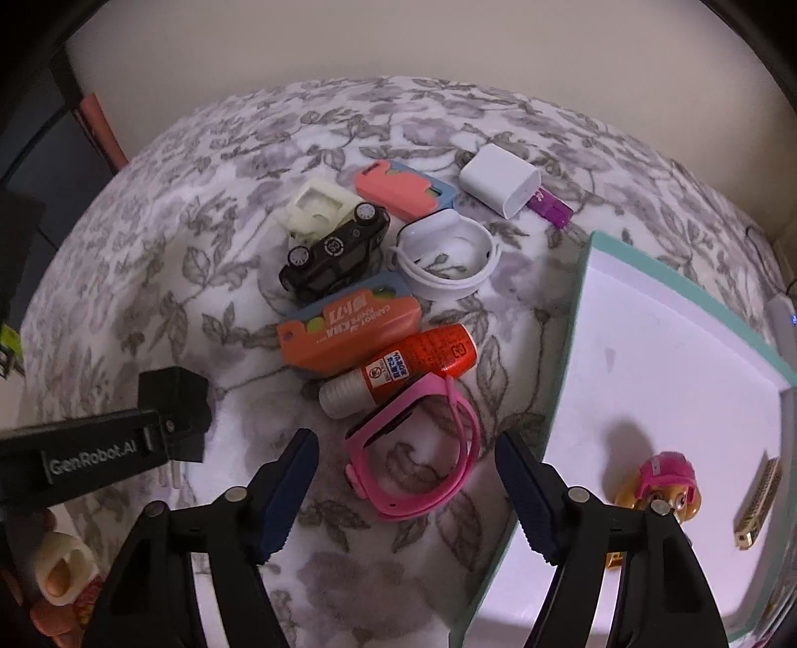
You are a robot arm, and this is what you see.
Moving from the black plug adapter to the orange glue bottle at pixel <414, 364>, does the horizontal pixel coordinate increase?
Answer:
yes
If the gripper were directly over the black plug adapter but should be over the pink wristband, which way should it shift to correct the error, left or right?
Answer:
right
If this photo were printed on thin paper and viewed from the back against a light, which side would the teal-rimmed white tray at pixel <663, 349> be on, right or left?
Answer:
left
